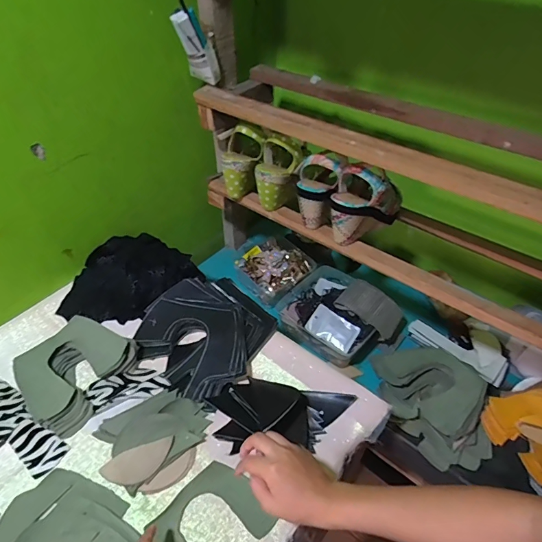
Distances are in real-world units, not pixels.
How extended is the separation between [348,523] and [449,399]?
39.6 cm

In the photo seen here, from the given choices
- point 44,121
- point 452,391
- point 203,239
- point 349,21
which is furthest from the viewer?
point 203,239

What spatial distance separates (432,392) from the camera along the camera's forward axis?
2.416 ft

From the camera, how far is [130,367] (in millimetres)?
661

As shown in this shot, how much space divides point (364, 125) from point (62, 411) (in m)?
0.83

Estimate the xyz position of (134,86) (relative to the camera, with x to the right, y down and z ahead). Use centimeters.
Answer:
(-25.4, -34.5, 73.1)

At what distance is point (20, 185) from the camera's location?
0.65 metres

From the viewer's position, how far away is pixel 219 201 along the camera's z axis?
2.911 feet

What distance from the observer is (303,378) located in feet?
2.13

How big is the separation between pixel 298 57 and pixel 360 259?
1.956 ft

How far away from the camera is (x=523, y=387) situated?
76.0cm

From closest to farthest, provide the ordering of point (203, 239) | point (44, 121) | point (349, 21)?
point (44, 121), point (349, 21), point (203, 239)

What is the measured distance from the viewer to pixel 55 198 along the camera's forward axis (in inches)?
27.42

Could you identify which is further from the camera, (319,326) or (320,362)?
(319,326)

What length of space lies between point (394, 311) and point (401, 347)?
0.09 metres

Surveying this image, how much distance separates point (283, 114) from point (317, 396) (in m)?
0.47

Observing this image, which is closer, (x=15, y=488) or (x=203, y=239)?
(x=15, y=488)

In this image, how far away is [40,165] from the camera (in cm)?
65.2

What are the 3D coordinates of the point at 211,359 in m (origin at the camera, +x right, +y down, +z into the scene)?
(-0.099, 0.148, 0.654)

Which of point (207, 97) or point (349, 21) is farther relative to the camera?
point (349, 21)

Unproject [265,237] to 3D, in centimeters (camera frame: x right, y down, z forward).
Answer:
(-1.7, -9.4, 111.2)

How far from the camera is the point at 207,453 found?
1.869ft

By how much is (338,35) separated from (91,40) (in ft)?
1.75
